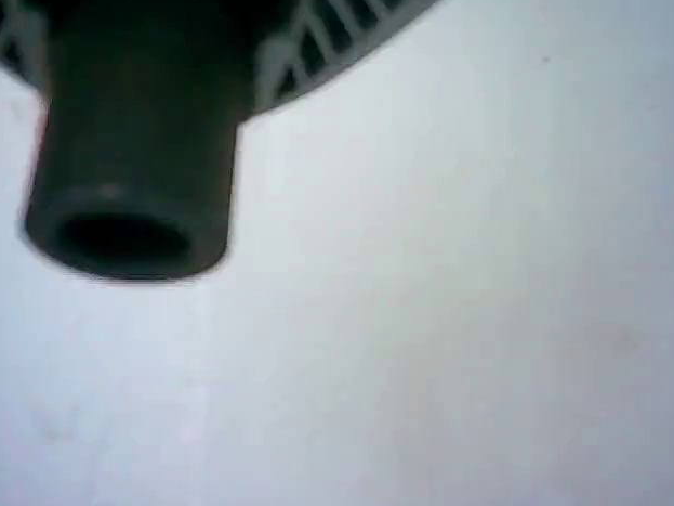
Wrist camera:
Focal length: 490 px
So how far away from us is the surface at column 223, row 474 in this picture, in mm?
~264 mm
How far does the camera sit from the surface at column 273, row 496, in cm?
~26.1 cm
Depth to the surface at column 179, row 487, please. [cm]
~26.3 cm
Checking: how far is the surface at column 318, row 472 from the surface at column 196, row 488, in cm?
~6.5 cm
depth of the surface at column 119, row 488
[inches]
~10.4 in
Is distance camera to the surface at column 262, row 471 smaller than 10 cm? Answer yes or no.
no
